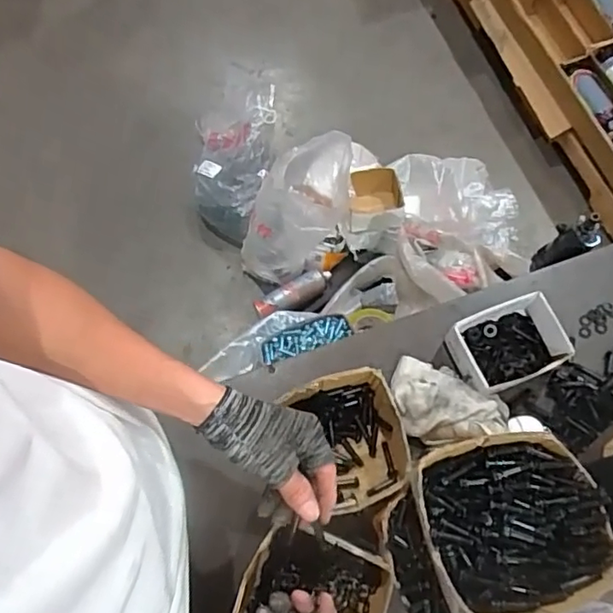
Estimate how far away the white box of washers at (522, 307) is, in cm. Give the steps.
Opposite edges: (457, 368), (558, 319)
Real span ≈ 13.6 cm
Span in the image = √((558 − 457)² + (368 − 319)²) = 112 px
Focal length ≈ 560 px
Depth = focal length × real span ÷ span in the image = 560 × 13.6 ÷ 112 = 68.0 cm
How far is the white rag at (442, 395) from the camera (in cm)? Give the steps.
Opposite edges: (393, 371), (506, 430)
Real span ≈ 15.0 cm
Span in the image = √((506 − 393)² + (430 − 371)²) = 127 px
Depth = focal length × real span ÷ span in the image = 560 × 15.0 ÷ 127 = 66.1 cm
